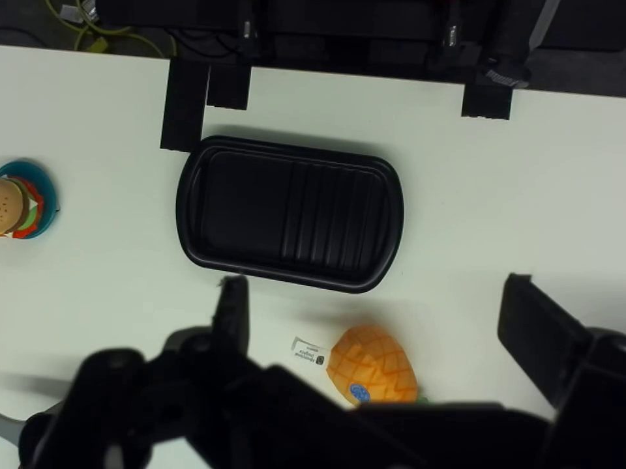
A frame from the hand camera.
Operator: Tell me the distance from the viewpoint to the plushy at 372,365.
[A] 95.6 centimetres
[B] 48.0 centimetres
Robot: [B]
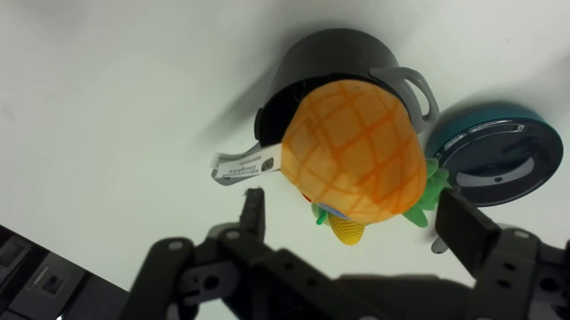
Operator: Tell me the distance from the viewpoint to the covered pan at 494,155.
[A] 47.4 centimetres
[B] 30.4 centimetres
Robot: [B]
